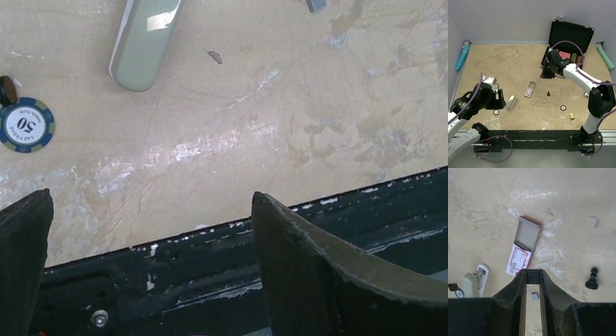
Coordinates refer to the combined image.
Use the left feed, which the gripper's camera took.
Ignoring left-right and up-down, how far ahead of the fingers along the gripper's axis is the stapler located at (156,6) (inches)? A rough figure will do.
Approx. 6in
